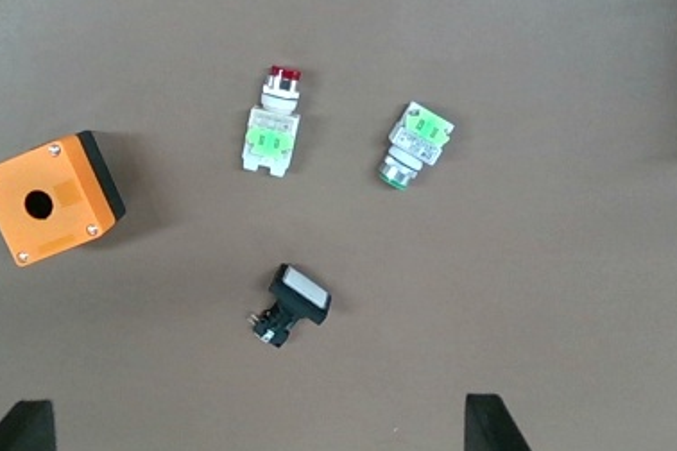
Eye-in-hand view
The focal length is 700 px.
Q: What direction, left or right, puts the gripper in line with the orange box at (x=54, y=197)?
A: Pretty sure it's left.
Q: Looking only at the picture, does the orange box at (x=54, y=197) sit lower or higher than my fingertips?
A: The orange box at (x=54, y=197) is higher in the picture.
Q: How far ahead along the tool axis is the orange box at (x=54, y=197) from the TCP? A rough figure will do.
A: Around 34 centimeters forward.
